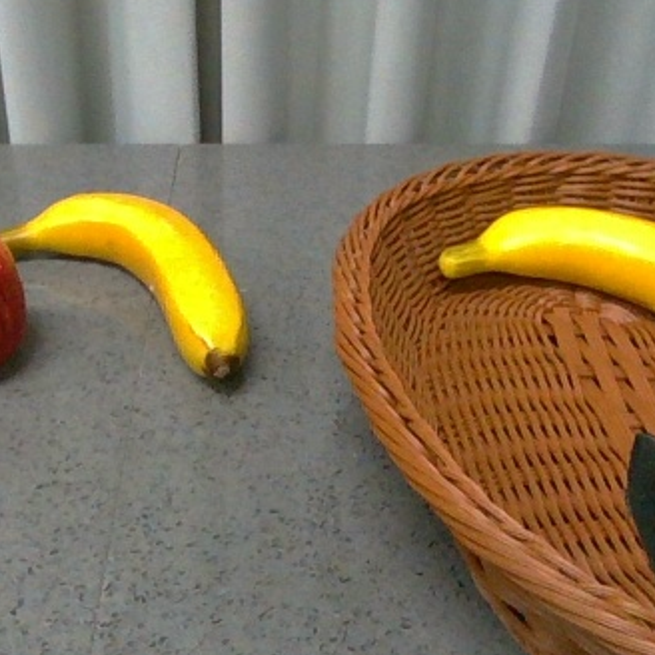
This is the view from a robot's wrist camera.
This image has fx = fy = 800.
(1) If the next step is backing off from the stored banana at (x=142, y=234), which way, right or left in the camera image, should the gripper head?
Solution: right
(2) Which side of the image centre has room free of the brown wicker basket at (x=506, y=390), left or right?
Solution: left
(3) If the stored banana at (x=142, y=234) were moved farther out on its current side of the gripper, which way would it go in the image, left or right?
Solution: left
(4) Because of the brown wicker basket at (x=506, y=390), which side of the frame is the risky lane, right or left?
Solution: right
